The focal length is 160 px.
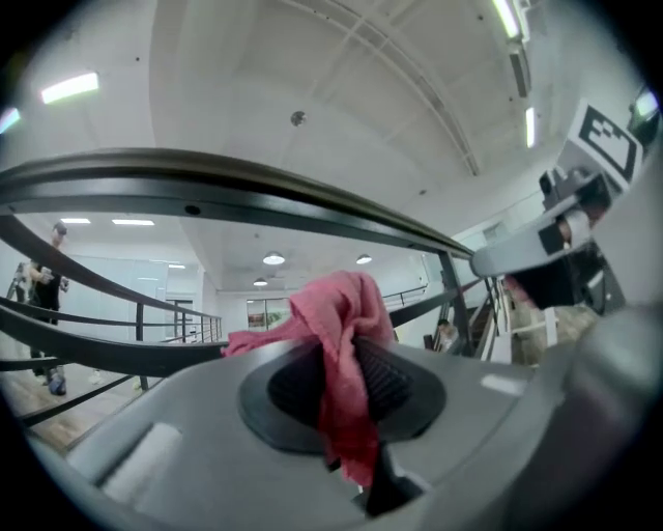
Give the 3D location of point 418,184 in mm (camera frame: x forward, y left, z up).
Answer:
(3007, -1871, 1635)

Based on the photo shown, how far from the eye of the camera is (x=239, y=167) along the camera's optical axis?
154 millimetres

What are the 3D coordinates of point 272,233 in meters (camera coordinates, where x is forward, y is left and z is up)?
(3.670, 1.476, 0.599)

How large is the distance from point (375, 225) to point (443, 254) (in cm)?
43.2

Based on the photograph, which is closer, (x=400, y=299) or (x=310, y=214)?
(x=310, y=214)

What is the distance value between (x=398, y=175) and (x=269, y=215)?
335.3cm

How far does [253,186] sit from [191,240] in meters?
2.894

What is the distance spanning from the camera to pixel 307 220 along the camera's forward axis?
22.3 cm

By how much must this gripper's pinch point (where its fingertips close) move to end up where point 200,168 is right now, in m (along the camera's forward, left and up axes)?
(0.018, 0.156, 0.153)

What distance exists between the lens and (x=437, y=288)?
3.570 metres

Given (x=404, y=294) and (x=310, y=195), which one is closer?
(x=310, y=195)

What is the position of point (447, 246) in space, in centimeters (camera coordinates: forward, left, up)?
(52.1, -43.7, 4.6)

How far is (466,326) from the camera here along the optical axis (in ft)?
1.389

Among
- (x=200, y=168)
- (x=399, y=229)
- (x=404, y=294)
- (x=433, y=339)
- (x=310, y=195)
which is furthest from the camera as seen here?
(x=404, y=294)

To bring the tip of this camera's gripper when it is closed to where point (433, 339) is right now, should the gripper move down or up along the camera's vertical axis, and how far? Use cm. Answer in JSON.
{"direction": "down", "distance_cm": 157.0}

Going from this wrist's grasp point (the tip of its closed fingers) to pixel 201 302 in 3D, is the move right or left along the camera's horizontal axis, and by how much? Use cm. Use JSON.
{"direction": "left", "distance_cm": 319.0}

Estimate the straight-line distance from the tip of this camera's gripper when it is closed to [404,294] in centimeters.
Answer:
582.0

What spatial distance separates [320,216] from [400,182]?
3426 mm

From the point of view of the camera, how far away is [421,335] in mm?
2568

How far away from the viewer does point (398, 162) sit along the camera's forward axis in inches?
99.40

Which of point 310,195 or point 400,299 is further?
point 400,299

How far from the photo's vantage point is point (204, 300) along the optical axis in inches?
131.14

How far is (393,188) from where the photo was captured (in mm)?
3053

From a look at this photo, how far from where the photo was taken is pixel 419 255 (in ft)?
17.608

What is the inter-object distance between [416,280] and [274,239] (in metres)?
4.781

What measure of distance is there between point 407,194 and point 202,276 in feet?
17.505

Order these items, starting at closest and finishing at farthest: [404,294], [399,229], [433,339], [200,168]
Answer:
[200,168] < [399,229] < [433,339] < [404,294]
